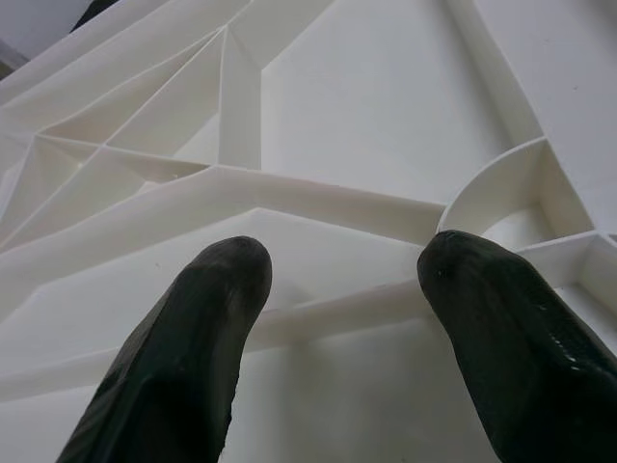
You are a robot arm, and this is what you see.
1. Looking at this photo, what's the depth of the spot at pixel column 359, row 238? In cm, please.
13.6 centimetres.
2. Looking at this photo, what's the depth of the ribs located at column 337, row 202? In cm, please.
13.4 centimetres.
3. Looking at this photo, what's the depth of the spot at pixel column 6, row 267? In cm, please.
19.5 centimetres.
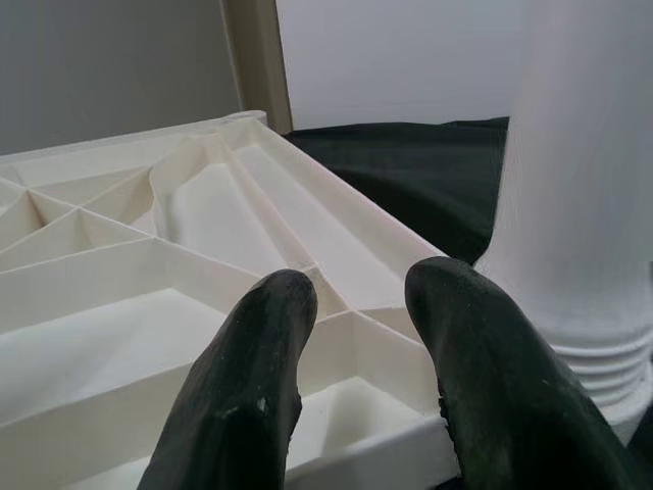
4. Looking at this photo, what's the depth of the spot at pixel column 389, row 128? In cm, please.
47.5 centimetres.
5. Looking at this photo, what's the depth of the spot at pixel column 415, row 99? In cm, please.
48.4 centimetres.
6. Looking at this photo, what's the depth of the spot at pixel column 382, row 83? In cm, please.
48.9 centimetres.
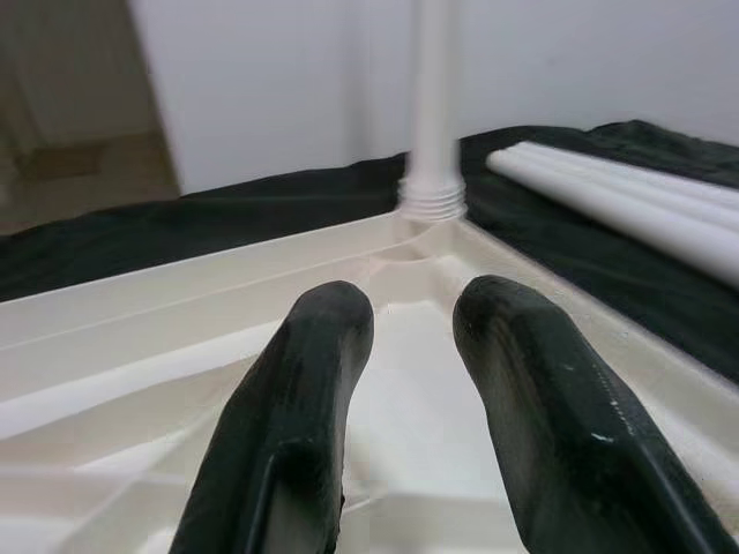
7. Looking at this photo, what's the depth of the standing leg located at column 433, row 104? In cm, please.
34.6 centimetres.
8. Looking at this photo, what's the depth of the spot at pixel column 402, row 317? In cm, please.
31.7 centimetres.
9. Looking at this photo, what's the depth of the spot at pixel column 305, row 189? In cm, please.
50.1 centimetres.
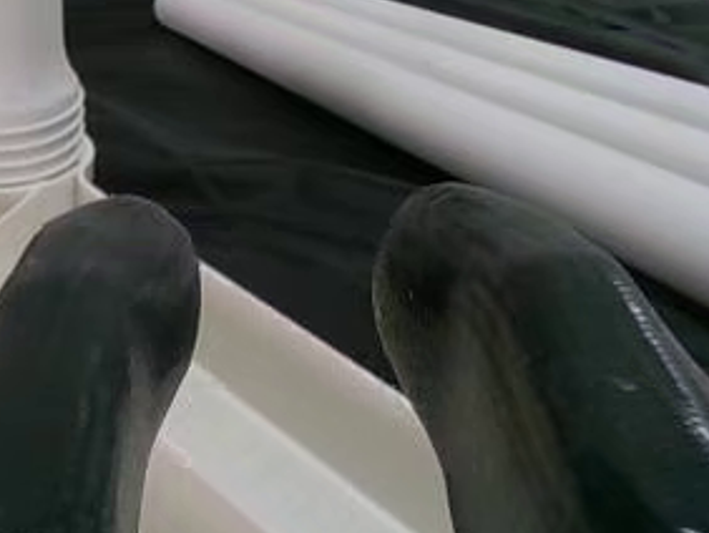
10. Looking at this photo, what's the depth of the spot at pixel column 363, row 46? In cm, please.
46.0 centimetres.
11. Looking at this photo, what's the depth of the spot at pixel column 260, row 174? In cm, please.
37.3 centimetres.
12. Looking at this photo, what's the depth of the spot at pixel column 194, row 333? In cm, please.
9.9 centimetres.
